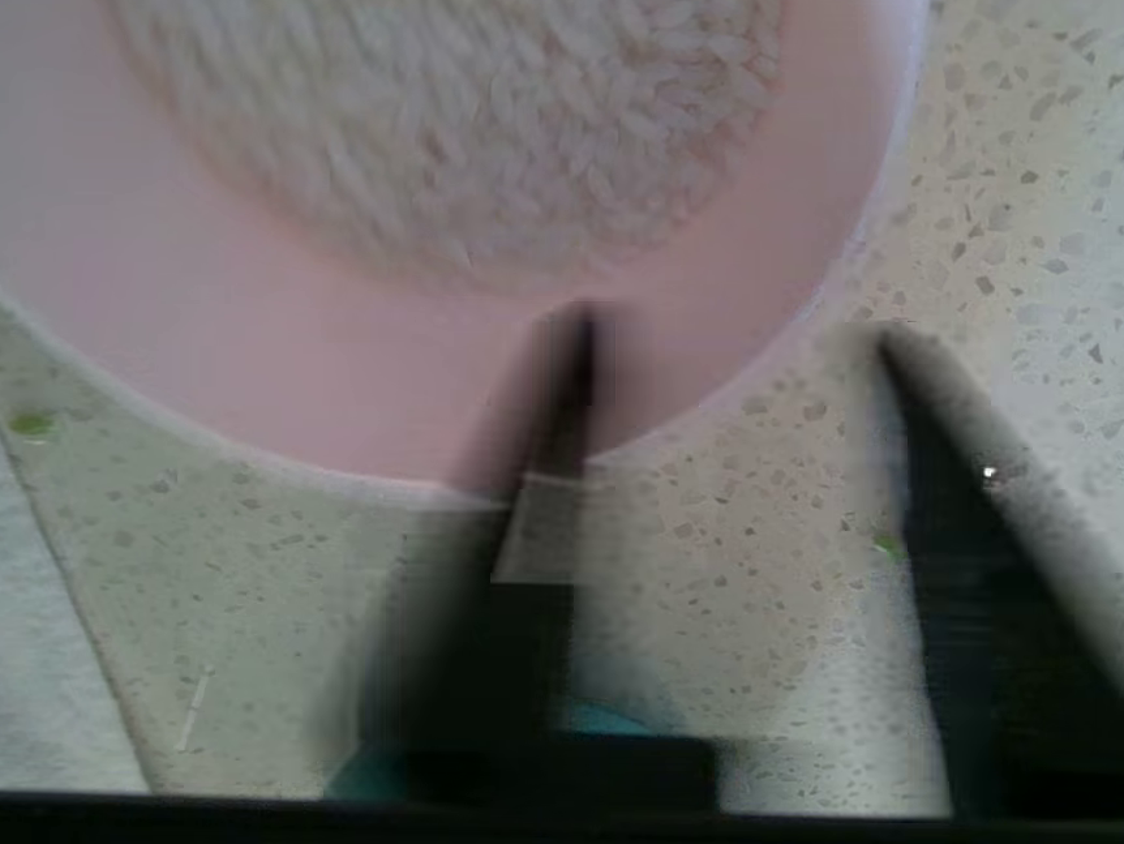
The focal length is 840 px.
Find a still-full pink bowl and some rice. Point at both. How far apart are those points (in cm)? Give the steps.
Still-full pink bowl: at (324, 365), depth ≈ 15.1 cm
Rice: at (480, 72), depth ≈ 13.9 cm
Difference in the image plane ≈ 5.7 cm
Depth difference = 15.1 - 13.9 = 1.2 cm
Straight-line distance = sqrt(difference in the image plane^2 + depth difference^2) = sqrt(5.7^2 + 1.2^2) = 5.8 cm
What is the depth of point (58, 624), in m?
0.199
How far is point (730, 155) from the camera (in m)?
0.145
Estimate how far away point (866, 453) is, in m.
0.184
